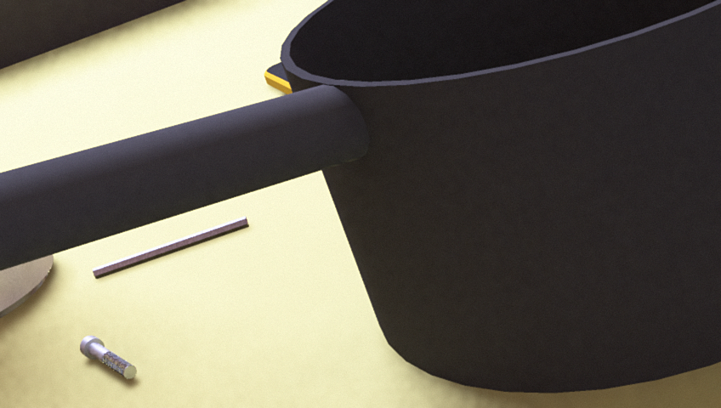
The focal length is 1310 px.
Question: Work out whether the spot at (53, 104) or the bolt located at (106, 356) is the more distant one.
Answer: The spot at (53, 104), by depth.

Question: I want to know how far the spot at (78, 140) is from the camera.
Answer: I'd estimate 0.739 m.

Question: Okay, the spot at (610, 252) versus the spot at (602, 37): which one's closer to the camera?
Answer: Pretty sure it's the spot at (610, 252).

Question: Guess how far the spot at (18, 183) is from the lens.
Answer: It's 0.300 m away.

